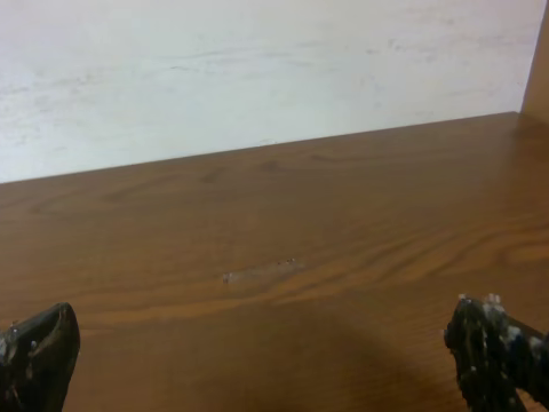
The distance from the fingertips to the faint pale scuff at (262, 272) is 270 mm.
